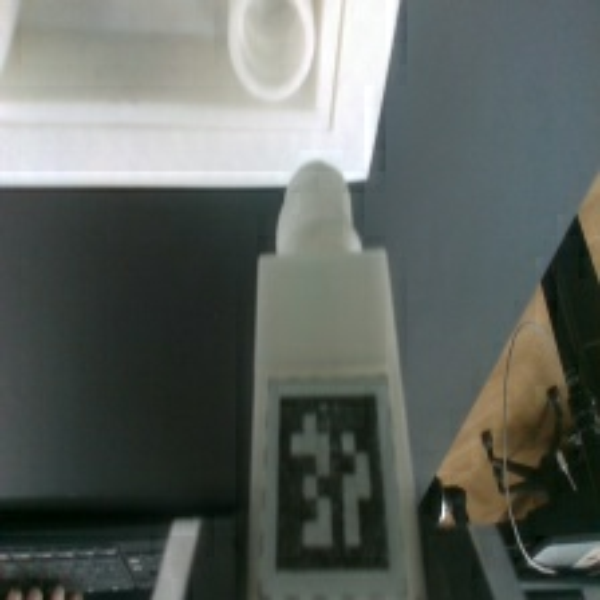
Between the panel at (x=162, y=121) and the spot at pixel (x=210, y=87), how far is it? Use a full sentence.
Measured in 3D, the distance from the spot at pixel (x=210, y=87) to the panel at (x=162, y=121) is 2.1 centimetres.
Estimate depth: the spot at pixel (x=475, y=97). Use a full sentence.
The estimated depth of the spot at pixel (x=475, y=97) from the camera is 20.6 centimetres.
Depth difference? the spot at pixel (x=103, y=365) vs. the panel at (x=162, y=121). Use a full sentence.
The spot at pixel (x=103, y=365) is more remote from the camera than the panel at (x=162, y=121) by 11.5 centimetres.
Is the spot at pixel (x=60, y=317) nearer the camera than the spot at pixel (x=25, y=194) is?
No.
